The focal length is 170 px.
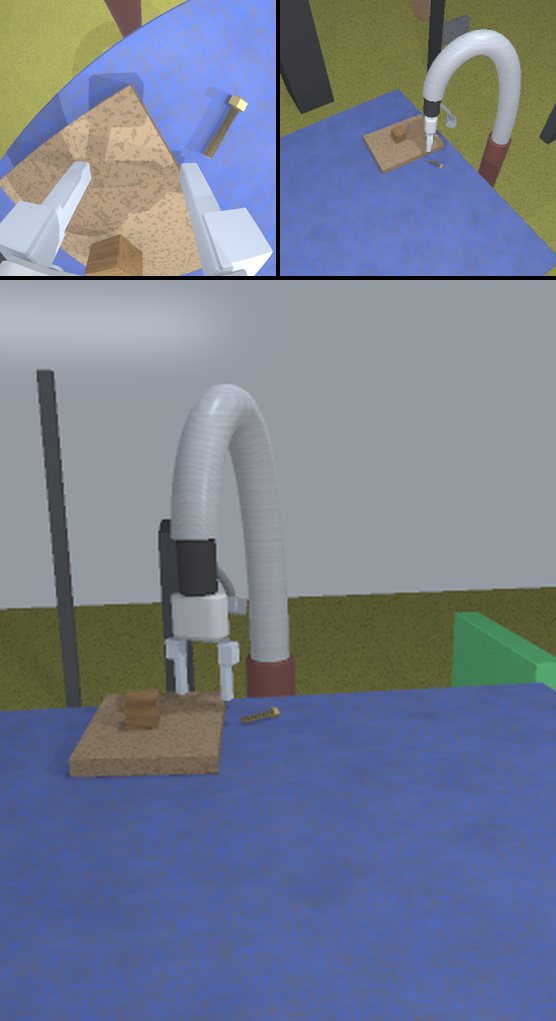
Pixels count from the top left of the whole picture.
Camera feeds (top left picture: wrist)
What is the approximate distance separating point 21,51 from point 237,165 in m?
1.100

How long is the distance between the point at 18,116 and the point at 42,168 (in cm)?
99.0

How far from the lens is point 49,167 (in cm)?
14.0

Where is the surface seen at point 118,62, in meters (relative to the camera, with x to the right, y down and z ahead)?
(-0.016, -0.062, 0.133)

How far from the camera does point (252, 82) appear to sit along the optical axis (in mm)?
133

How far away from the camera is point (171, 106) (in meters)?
0.145

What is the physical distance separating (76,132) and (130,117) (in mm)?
43

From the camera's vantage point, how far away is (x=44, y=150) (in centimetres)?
13.4

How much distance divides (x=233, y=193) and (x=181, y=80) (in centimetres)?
14.1

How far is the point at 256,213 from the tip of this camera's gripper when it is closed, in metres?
0.198

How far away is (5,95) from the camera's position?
0.836 m

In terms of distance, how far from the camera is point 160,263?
0.187 m

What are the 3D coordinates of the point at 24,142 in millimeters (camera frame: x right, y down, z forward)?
(-123, 5, 160)

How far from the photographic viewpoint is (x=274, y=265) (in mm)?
265

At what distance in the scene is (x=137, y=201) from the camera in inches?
5.84

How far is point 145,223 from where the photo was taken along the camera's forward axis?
0.158m

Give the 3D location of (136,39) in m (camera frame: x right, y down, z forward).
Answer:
(-0.002, -0.080, 0.126)

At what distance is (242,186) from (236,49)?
149 mm

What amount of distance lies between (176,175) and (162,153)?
2.4 cm
